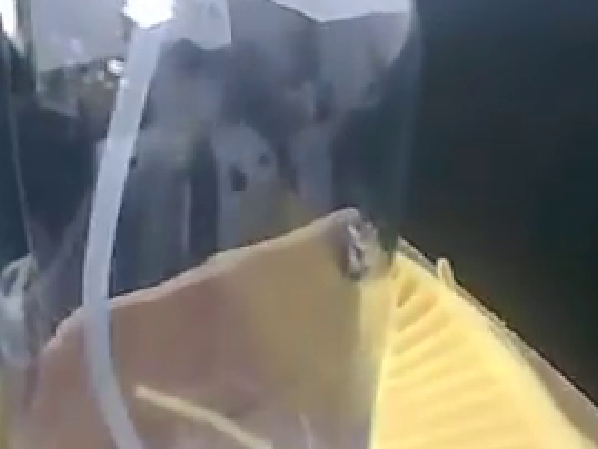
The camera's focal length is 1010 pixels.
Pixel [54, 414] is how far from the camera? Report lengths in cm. Somewhere near 10.6 cm.
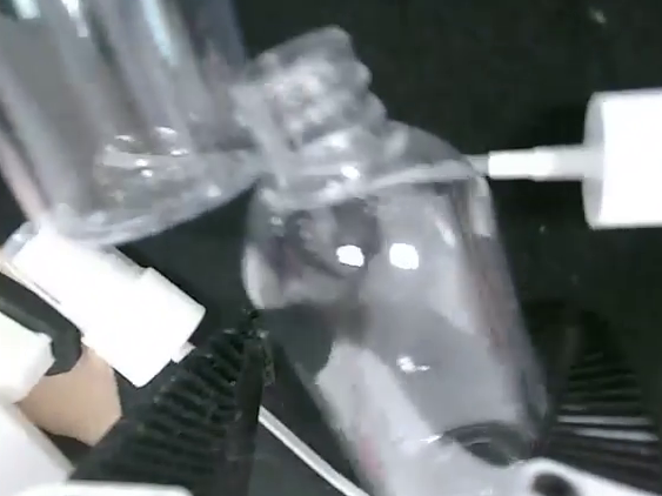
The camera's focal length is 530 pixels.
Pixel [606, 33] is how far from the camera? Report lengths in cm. Somewhere near 9.5 cm.
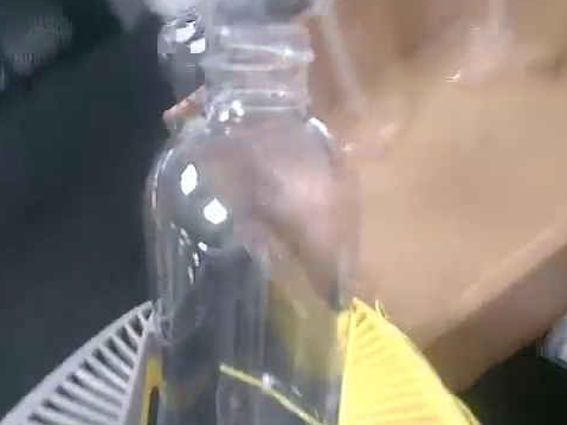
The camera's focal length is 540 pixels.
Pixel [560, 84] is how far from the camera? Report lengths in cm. Somewhere near 24.2 cm.
